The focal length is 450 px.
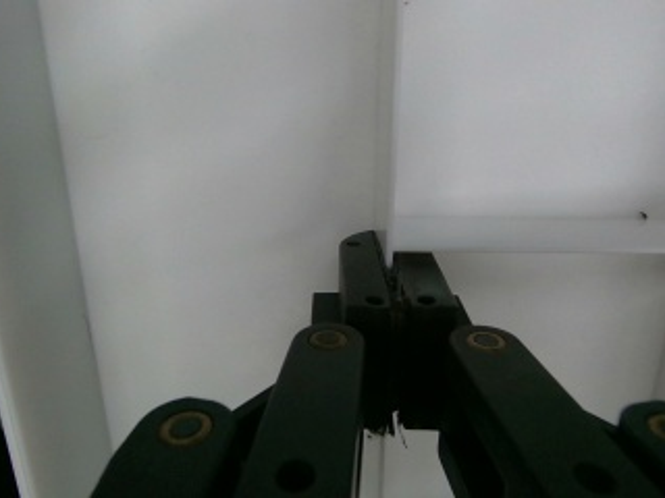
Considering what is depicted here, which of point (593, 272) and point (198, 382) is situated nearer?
point (593, 272)

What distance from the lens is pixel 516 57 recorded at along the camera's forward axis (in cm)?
13.9

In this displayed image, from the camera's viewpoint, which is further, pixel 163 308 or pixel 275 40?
pixel 163 308

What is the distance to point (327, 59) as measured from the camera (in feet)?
0.473

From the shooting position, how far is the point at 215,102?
0.505 feet

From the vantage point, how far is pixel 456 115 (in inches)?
5.83

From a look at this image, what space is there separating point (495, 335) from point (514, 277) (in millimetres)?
97

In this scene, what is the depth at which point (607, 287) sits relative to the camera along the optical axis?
165 millimetres

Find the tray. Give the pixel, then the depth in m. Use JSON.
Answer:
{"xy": [217, 156], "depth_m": 0.161}

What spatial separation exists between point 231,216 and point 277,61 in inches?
2.22

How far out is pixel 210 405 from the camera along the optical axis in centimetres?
6.1

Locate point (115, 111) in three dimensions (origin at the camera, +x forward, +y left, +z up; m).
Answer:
(0.157, 0.075, 0.048)

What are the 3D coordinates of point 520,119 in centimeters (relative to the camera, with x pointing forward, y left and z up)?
(14.8, -6.2, 4.3)

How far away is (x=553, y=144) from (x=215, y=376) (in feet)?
0.504

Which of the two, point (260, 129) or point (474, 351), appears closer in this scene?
point (474, 351)

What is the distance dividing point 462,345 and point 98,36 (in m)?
0.148

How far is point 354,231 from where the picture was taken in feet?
0.541

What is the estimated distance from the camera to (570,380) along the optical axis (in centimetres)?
18.0
